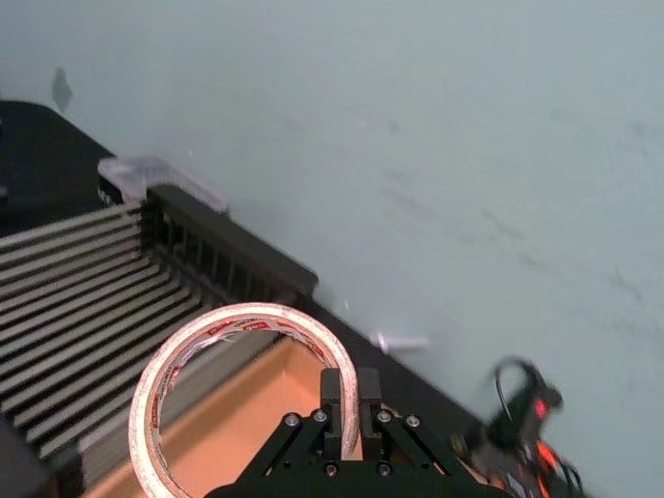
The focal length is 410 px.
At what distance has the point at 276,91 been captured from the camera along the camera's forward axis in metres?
0.444

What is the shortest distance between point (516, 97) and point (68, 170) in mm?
605

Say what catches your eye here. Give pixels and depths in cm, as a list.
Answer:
- tape (245, 390): 33.4 cm

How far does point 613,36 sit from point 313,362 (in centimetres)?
32.7

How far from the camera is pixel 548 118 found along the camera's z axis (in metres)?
0.299

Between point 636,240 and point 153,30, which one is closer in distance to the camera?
point 636,240

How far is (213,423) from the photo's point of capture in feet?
1.029

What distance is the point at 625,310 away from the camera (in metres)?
0.306

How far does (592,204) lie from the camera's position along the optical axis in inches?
11.73

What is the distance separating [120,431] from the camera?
0.759 ft

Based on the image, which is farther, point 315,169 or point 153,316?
point 315,169

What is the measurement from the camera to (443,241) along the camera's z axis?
1.242ft

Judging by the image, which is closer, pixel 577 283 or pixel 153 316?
pixel 577 283

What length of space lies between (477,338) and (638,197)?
0.580 ft

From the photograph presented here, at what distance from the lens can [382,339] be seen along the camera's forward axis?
0.450m

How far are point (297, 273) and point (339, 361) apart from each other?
0.209 metres

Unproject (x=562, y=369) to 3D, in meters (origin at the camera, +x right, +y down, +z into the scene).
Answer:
(0.195, 0.098, 0.347)

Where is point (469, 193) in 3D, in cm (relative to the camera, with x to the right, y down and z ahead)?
(11.6, -5.3, 35.0)
